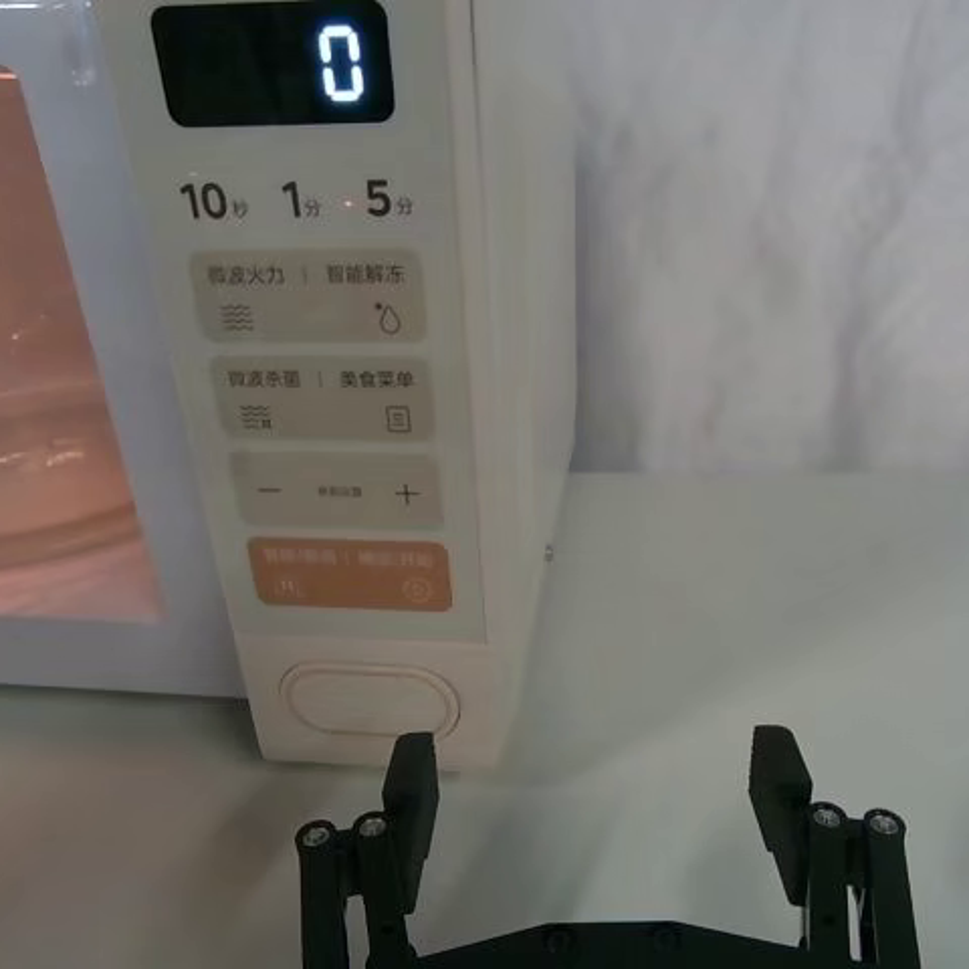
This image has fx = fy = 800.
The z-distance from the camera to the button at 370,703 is 9.6in.
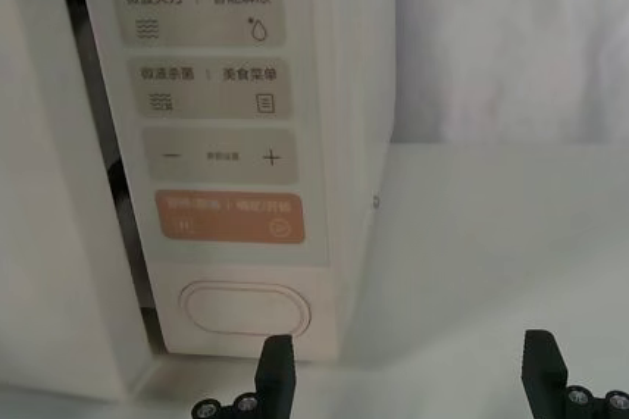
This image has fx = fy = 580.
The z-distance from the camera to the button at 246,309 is 9.6in.
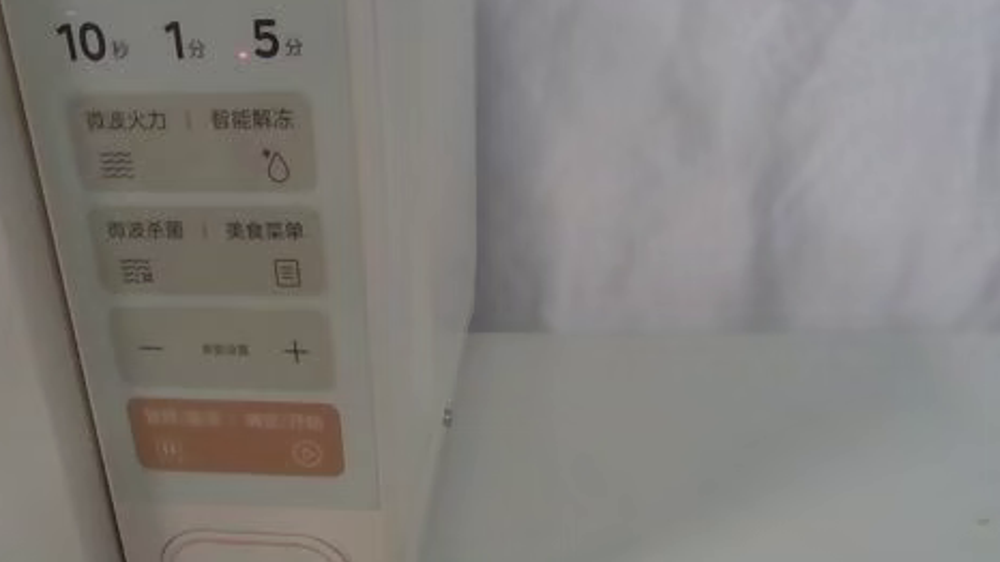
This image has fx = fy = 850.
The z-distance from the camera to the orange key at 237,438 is 8.9in.
